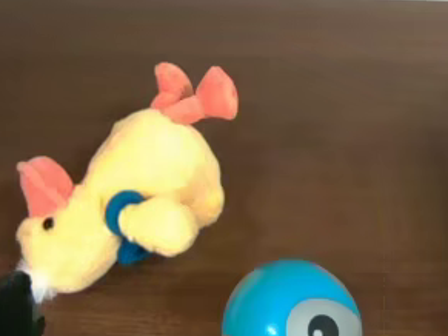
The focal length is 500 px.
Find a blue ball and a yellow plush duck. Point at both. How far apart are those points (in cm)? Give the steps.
Blue ball: pixel (290, 332), depth ~ 18.6 cm
Yellow plush duck: pixel (140, 205), depth ~ 24.4 cm
Gap across the image ~ 8.1 cm
Depth gap = 24.4 - 18.6 = 5.8 cm
Total distance = sqrt(gap across the image**2 + depth gap**2) = sqrt(8.1**2 + 5.8**2) = 10.0 cm
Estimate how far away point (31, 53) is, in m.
0.475
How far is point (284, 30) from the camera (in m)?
0.524
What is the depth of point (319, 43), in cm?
49.9
